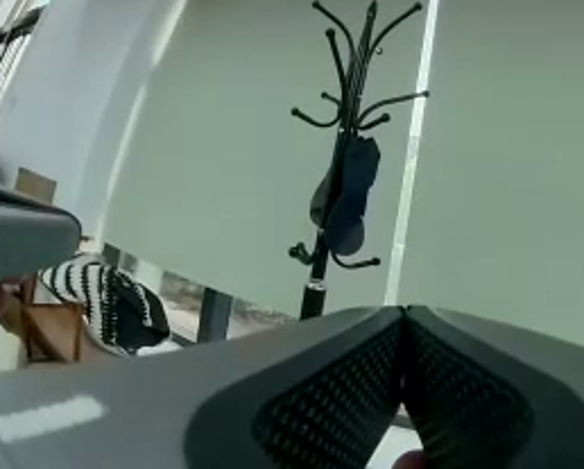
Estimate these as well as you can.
**Report the depth value at the spot at (166, 304).**
2049 millimetres

**Need to know the nearer one: the spot at (465, 266) or the spot at (279, 304).**
the spot at (465, 266)

**Now find how far the spot at (279, 304) is from the spot at (422, 288).**
570 millimetres

**How far from the camera would you say the spot at (544, 266) is?**
924 millimetres

